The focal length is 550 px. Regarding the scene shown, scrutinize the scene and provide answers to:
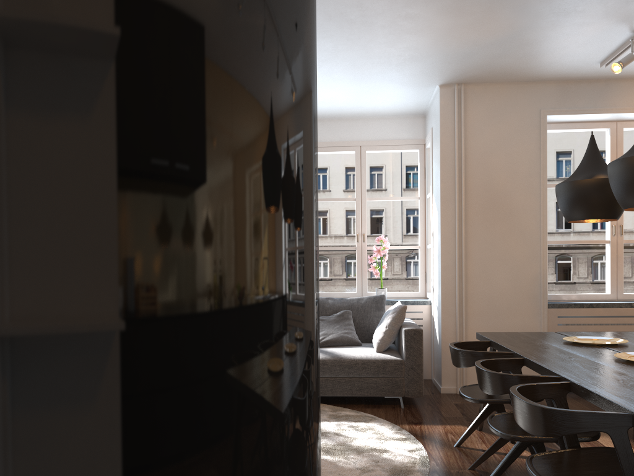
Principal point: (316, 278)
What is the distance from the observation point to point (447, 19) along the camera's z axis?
143 inches

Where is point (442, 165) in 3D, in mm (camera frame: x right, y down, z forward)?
(1141, -1026, 4959)

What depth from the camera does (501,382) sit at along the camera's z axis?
2416 millimetres

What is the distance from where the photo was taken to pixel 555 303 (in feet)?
16.1

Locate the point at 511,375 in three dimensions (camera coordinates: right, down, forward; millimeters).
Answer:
(847, 419, 2388)

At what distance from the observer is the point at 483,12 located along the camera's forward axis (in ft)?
11.6

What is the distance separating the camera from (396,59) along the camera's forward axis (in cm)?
432

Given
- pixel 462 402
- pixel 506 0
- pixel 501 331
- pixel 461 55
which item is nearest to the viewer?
pixel 506 0

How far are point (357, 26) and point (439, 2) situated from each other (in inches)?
23.2

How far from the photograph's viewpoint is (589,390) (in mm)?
2033

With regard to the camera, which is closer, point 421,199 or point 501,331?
point 501,331

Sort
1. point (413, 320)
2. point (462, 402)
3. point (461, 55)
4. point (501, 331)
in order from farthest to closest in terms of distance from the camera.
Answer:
point (413, 320)
point (501, 331)
point (462, 402)
point (461, 55)

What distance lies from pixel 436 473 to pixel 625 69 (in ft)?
12.3

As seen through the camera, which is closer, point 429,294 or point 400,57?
point 400,57

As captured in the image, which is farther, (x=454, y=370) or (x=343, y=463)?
(x=454, y=370)

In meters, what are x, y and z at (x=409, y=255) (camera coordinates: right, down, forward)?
(9.83, -2.50, 58.15)

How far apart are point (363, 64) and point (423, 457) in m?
3.04

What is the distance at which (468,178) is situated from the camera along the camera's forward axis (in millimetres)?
4944

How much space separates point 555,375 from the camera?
2376 millimetres

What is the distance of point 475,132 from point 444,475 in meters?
3.15

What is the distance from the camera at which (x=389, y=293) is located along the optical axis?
19.5ft

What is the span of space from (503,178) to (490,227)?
0.45 meters

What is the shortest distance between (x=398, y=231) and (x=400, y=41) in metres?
55.3
